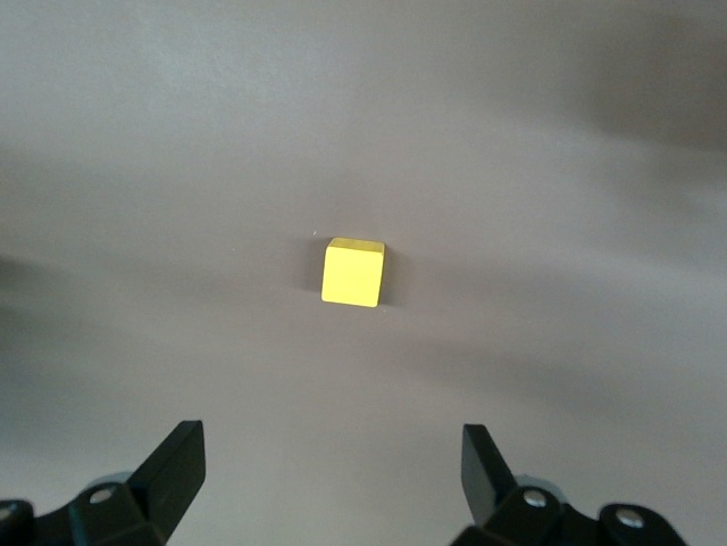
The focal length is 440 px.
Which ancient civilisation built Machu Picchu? The Inca
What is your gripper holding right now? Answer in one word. Nothing
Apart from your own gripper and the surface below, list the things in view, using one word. Block
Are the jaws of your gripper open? Yes, the two jaws are spread wide apart.
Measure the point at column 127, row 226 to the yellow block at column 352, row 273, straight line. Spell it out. twenty-four centimetres
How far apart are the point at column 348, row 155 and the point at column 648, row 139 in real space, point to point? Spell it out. twenty-seven centimetres
